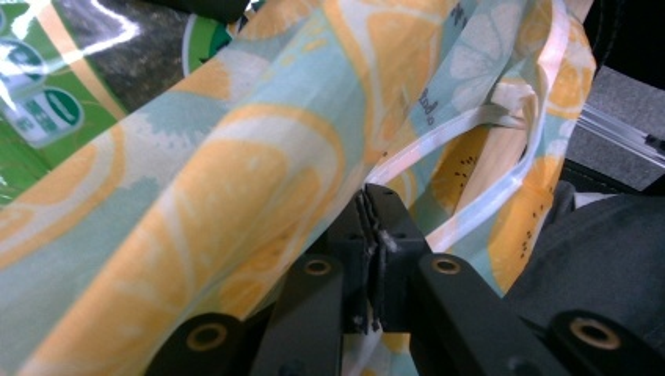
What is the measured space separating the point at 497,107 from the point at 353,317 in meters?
0.089

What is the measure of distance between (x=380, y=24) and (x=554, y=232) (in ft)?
0.574

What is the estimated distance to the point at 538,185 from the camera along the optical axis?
10.1 centimetres

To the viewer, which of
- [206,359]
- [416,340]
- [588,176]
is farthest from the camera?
[588,176]

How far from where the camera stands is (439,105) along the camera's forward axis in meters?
0.119

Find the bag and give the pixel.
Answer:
(471, 157)

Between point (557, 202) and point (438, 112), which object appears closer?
point (438, 112)

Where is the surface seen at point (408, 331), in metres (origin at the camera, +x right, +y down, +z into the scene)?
(0.017, 0.032, 0.077)

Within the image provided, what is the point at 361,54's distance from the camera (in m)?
0.066

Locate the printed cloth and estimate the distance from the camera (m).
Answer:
(236, 195), 0.056 m

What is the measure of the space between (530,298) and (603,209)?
73mm

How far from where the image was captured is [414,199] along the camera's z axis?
0.120m

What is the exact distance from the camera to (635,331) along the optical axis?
16.2 centimetres

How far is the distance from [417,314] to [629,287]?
0.540 ft

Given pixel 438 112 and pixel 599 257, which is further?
pixel 599 257

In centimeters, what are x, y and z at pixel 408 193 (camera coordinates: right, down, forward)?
(2.7, 0.2, 12.0)

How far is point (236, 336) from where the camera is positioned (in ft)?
0.183

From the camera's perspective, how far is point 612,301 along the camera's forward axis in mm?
168

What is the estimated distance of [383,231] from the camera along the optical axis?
0.266ft
